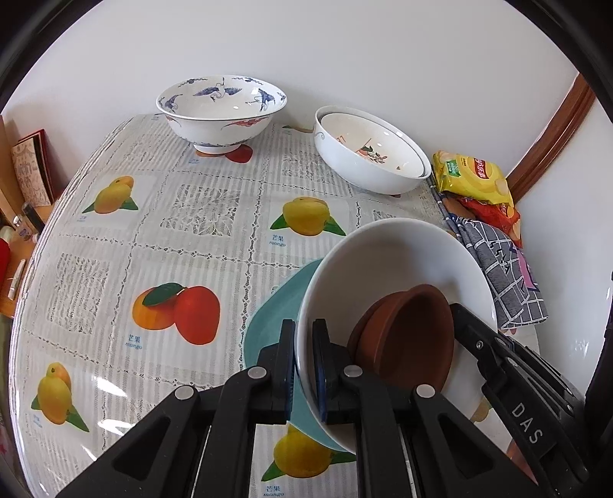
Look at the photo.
How far apart are the crane-patterned bowl at (220,107) and the spot at pixel (182,177) in real space, point to point? Roughly is fine.
156 mm

How much greater is the camera distance to the crane-patterned bowl at (220,107) than to the table at (190,215)? Roughly is fine.
72 mm

Please report the distance between the lens and the plain white bowl at (398,260). Roughly is fine.
130 mm

As seen in the photo, which lies farther from the camera: the spot at pixel (163,138) or the spot at pixel (466,361)?
the spot at pixel (163,138)

